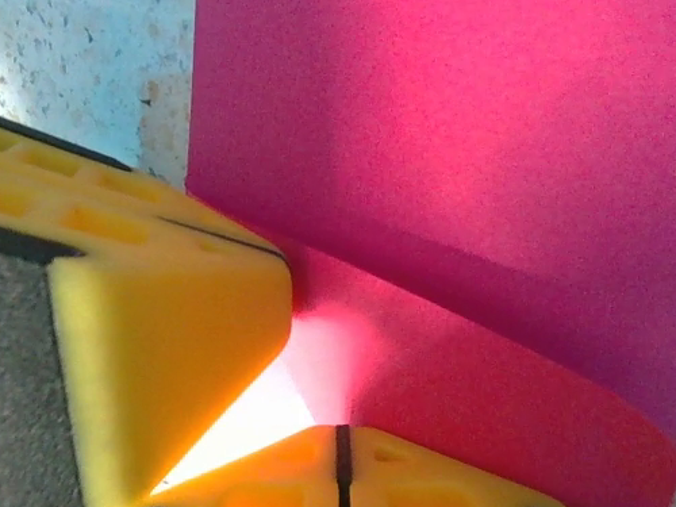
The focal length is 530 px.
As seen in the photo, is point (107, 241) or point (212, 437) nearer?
point (107, 241)

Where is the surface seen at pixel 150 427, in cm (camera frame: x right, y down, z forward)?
(-2.2, 2.1, 6.2)

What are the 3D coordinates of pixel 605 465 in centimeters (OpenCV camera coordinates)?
(3.7, 3.0, 7.3)

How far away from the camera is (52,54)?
0.398 ft

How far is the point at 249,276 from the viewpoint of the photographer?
73 millimetres

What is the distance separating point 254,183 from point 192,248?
0.032m

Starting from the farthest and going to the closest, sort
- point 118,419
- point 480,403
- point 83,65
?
point 83,65, point 480,403, point 118,419

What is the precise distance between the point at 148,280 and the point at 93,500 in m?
0.027

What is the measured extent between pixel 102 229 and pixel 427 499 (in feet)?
0.182

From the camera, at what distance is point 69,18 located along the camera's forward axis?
11.5 centimetres

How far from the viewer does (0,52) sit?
0.132 metres

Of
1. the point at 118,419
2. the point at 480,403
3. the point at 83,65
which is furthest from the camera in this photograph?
the point at 83,65

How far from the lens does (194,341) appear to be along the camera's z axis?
6.6 centimetres

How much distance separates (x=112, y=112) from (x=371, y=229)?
6.7 cm

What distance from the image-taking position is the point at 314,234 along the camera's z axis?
9.4cm

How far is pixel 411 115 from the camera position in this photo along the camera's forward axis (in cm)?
7.9

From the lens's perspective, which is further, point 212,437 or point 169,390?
point 212,437

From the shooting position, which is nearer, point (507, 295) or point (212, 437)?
point (507, 295)

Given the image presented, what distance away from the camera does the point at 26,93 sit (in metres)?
0.131

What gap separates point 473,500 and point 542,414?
18 mm

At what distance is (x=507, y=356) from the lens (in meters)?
0.077

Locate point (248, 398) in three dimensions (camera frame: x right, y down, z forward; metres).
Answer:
(-0.019, 0.031, 0.113)

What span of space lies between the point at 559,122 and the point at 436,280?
0.029 metres
